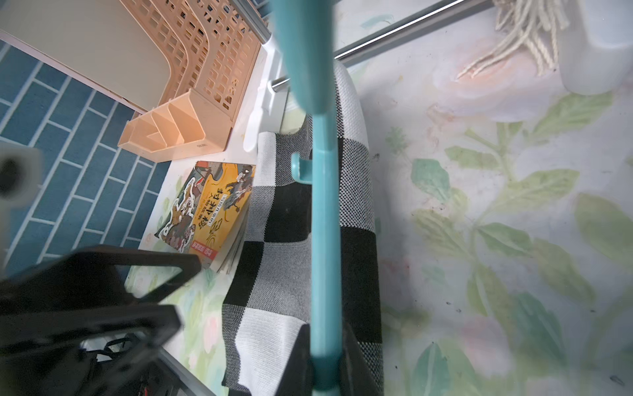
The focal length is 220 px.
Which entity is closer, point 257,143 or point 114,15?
point 257,143

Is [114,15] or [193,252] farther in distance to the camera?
[114,15]

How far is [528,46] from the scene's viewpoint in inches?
8.39

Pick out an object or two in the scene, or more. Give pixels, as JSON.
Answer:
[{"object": "teal hanger", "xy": [323, 240]}]

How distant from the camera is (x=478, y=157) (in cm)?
21.0

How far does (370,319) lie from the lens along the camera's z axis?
0.485 feet

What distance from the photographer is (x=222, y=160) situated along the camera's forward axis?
44.6cm

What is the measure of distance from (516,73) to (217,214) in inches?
16.33

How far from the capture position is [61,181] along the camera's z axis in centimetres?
48.4

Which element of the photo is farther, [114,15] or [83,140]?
[83,140]

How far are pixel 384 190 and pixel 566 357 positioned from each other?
0.174 m

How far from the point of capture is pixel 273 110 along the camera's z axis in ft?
1.192

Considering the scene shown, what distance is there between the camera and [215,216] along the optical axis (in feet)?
1.217

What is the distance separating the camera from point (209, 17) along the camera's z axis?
0.424 metres

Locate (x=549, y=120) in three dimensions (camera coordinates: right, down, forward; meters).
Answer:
(0.198, -0.069, 0.192)

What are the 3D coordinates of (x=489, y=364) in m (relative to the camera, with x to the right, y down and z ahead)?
(0.125, 0.109, 0.164)

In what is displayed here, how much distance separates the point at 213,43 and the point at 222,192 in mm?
272

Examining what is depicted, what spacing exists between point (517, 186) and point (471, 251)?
64mm
